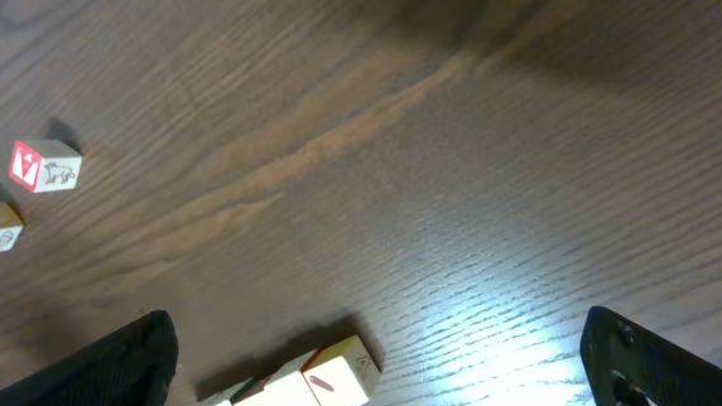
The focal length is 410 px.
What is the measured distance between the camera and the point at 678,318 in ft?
0.658

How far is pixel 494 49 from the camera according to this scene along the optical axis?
212 millimetres

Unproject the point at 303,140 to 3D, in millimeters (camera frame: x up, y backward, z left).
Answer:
(39, -256, 36)

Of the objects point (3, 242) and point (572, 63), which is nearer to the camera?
point (572, 63)

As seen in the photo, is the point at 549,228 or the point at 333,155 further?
the point at 333,155

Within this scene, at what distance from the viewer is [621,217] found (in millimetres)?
203

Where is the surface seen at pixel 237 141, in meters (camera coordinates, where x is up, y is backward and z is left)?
(0.041, -0.272, 0.081)

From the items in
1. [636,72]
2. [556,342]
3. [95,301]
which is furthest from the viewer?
[95,301]

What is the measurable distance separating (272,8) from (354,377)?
226 mm

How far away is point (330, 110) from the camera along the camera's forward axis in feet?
0.812

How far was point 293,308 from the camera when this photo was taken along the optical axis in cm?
27.5

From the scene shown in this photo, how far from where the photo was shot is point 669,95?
0.189 meters

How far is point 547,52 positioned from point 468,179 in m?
0.076

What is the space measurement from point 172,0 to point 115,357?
0.270 meters

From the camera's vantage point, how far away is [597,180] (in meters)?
0.204

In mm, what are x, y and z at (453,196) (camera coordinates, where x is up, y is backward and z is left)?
(4, -229, -52)

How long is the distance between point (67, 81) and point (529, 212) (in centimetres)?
34.4

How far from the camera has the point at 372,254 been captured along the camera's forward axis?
251mm

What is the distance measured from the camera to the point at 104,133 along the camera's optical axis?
30.9cm

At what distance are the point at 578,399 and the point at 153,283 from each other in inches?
11.60

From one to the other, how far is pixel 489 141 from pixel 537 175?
31 millimetres

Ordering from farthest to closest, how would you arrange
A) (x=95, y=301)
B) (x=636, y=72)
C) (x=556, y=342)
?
(x=95, y=301), (x=556, y=342), (x=636, y=72)
